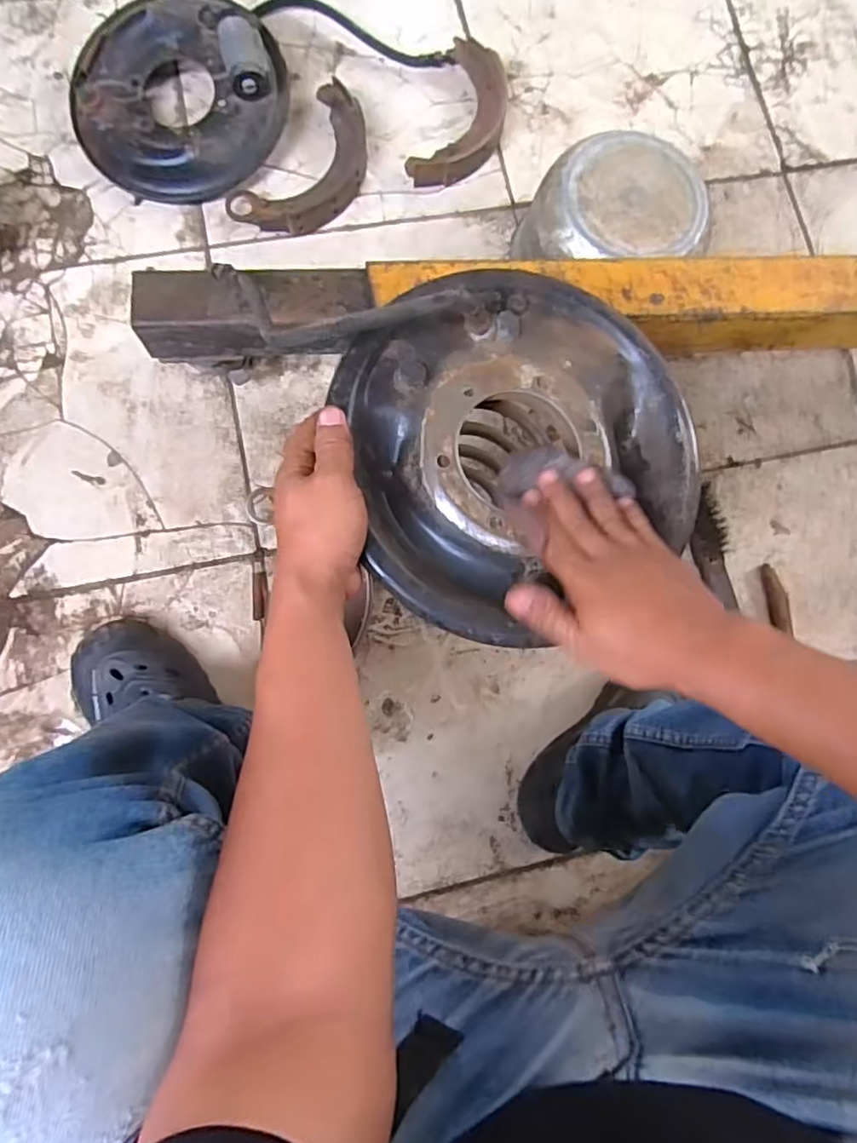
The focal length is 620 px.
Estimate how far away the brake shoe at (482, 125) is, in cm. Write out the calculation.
Edges: (477, 42), (419, 188)
Real size across the view ≈ 21.3 cm
Apparent size = √((477 - 419)² + (188 - 42)²) = 157 px
Depth = focal length · real size / apparent size = 620 · 21.3 / 157 = 84.1 cm
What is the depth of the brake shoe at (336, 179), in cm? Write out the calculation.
Edges: (345, 87), (234, 221)
Real size across the view ≈ 22.7 cm
Apparent size = √((345 - 234)² + (221 - 87)²) = 174 px
Depth = focal length · real size / apparent size = 620 · 22.7 / 174 = 80.9 cm
